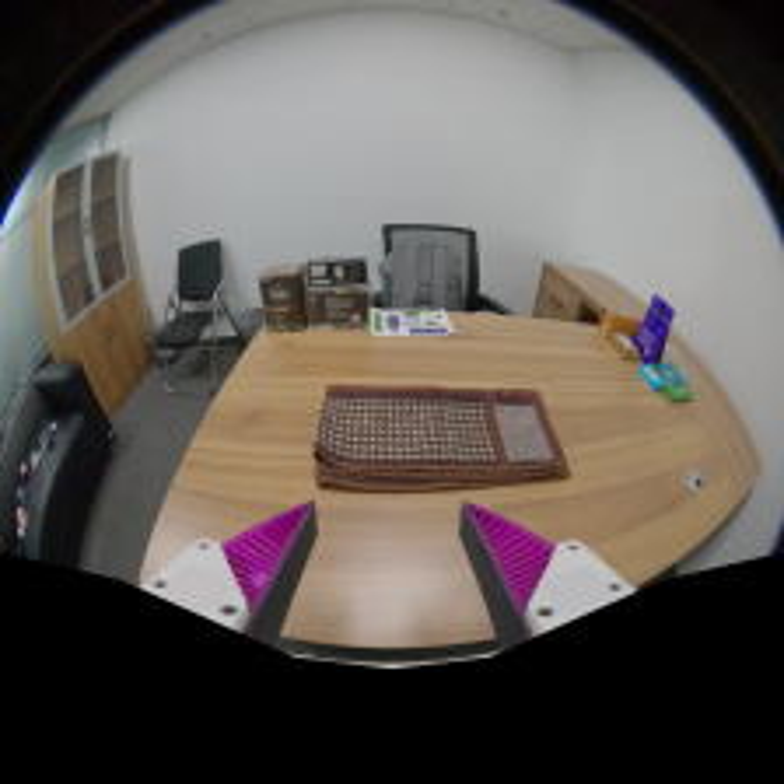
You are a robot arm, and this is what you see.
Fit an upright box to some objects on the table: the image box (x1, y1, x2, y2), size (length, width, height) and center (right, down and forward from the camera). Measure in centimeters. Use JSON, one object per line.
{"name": "brown checkered folded mat", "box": [315, 385, 570, 490], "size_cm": [35.9, 17.2, 2.5], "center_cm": [7.3, 6.4, 43.7]}

